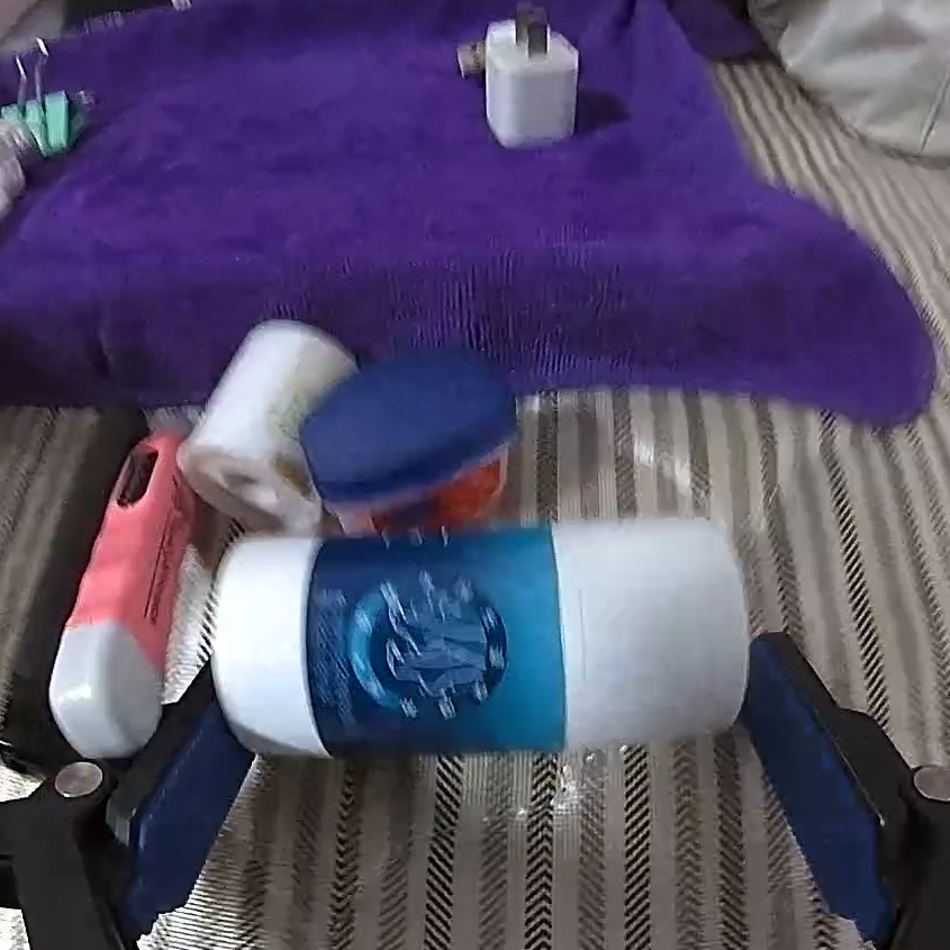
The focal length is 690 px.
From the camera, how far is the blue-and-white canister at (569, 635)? Its depth is about 3.5 in.
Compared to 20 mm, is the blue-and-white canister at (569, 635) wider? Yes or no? Yes
